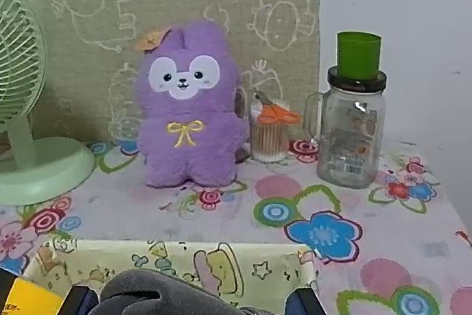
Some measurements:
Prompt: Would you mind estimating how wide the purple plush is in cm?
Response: 11.7 cm

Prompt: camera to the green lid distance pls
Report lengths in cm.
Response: 42.5 cm

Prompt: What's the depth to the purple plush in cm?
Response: 50.9 cm

